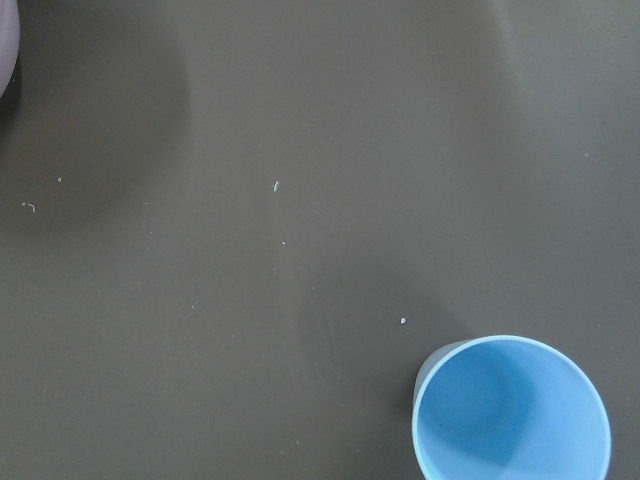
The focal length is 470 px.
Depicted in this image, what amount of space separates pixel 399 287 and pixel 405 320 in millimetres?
20

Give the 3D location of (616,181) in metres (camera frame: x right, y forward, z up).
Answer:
(0.177, 0.278, 0.037)

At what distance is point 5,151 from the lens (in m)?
0.318

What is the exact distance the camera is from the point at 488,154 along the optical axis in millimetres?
287

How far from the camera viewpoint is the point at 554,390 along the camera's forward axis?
215 mm

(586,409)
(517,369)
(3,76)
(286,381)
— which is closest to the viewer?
(586,409)

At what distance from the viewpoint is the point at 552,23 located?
0.296 m

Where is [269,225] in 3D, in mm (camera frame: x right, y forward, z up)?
(-32, 293, 11)

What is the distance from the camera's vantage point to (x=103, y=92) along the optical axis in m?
0.318

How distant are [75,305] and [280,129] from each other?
173 millimetres

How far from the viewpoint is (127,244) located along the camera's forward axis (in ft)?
0.985

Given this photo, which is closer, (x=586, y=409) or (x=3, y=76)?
(x=586, y=409)

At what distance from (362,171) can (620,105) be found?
0.163 meters

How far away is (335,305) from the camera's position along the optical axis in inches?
11.12

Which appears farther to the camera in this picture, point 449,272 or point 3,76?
point 3,76

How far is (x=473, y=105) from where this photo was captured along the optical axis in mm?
293

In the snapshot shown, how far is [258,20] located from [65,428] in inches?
11.46

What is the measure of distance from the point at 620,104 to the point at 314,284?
218 millimetres

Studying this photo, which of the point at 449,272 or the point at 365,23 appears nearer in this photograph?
the point at 449,272

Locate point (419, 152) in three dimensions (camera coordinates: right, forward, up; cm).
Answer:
(6.2, 29.1, 5.7)

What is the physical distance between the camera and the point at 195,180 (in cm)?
30.2

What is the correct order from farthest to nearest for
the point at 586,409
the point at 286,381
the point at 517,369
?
the point at 286,381, the point at 517,369, the point at 586,409

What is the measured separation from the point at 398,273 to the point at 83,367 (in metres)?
0.205
